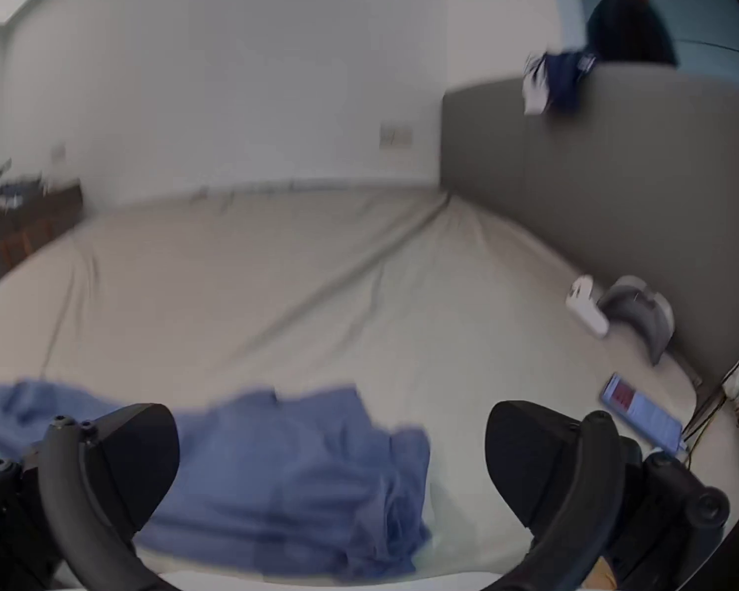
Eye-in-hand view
Prompt: Compare the depth of the point at 374,106 and the point at 552,160; which is closer to the camera?
Response: The point at 552,160.

Prompt: What is the depth value of the point at 559,202 in metres?
Response: 0.563 m.

Prompt: How far do you reckon the point at 552,160 is from the point at 374,106 in metres?
Response: 0.689 m.

Prompt: Please tell me the depth of the point at 506,414 as seen from the camera. Use metres.
Response: 0.078 m.

Prompt: Would you say the point at 139,85 lies more than 0.29 m from where the camera is?
Response: Yes.

Prompt: Between the point at 506,414 and the point at 117,123, what's the distance in metres?
Response: 1.364 m.

